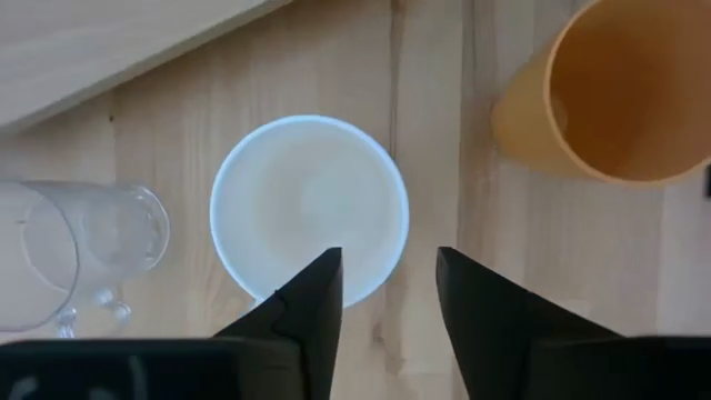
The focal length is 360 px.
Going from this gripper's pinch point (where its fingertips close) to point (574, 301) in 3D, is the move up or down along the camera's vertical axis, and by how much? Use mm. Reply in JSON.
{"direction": "down", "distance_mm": 49}

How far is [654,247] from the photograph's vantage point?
0.244m

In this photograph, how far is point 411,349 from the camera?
251 mm

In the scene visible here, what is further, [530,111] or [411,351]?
[411,351]

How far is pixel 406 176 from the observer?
0.241 m

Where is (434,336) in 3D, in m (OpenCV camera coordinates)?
(0.053, 0.092, 0.250)

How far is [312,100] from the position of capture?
238 mm

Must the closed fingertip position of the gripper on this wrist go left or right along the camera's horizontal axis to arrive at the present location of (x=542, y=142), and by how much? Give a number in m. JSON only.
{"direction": "right", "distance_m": 0.068}

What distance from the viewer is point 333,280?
8.4 cm

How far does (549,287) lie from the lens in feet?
0.809

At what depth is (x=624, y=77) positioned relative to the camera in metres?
0.183

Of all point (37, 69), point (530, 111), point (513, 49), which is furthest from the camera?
point (513, 49)

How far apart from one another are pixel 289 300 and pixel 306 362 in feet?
0.043

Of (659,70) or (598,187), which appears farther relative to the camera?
(598,187)

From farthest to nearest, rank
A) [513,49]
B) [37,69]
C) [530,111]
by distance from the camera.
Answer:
[513,49], [37,69], [530,111]

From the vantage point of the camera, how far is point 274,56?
236 millimetres

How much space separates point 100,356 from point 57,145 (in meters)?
0.279

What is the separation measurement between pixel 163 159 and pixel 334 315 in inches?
8.14

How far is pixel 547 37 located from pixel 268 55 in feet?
0.602

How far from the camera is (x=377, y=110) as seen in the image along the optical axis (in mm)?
238

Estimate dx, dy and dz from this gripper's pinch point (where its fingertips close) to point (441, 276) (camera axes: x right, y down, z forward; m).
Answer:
(0.013, 0.001, -0.010)

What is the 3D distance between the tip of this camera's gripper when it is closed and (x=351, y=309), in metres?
0.150

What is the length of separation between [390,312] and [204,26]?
20.8 centimetres

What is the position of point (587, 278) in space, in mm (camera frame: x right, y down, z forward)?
(158, 52, 246)

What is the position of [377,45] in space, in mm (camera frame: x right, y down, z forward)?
(12, -104, 235)

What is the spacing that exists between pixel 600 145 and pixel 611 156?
0.018 m
